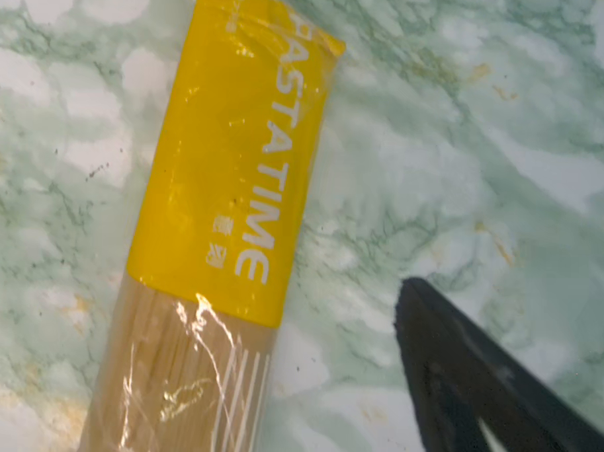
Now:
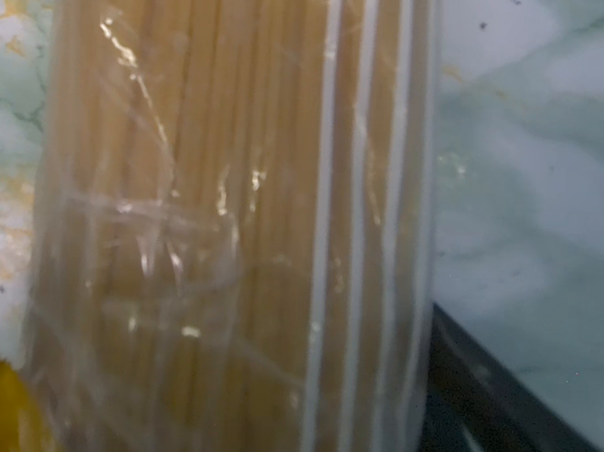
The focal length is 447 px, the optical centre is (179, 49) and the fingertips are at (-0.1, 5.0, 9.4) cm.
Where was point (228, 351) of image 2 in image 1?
out of view
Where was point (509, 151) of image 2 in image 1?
[299, 434]
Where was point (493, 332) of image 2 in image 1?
out of view
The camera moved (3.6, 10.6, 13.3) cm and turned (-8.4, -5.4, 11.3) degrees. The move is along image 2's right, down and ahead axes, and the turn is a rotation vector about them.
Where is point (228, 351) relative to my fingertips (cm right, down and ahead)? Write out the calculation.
Same point in image 1: out of view, so can't triangulate
Estimated depth ≈ 6.8 cm
Right of the camera ≈ 0.7 cm
Down from the camera ≈ 4.4 cm
Offset = (right, down, depth) − fingertips = (0.7, 4.4, 6.8) − (-0.1, 5.0, 9.4) = (0.8, -0.6, -2.6) cm
Is that point where the fingertips would close? maybe
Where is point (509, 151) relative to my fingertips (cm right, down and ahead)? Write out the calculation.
Same point in image 1: (299, 434)
Lens distortion: small, but non-square pixels can throw off triangulation
Estimated depth ≈ 9.8 cm
Right of the camera = (x − centre x) × depth ÷ focal length = (509 − 179) × 9.8 ÷ 447 = 7.2 cm
Down from the camera = (y − centre y) × depth ÷ focal length = (151 − 49) × 9.8 ÷ 447 = 2.2 cm
Offset = (right, down, depth) − fingertips = (7.2, 2.2, 9.8) − (-0.1, 5.0, 9.4) = (7.3, -2.8, 0.4) cm
Is that point where the fingertips would close? no
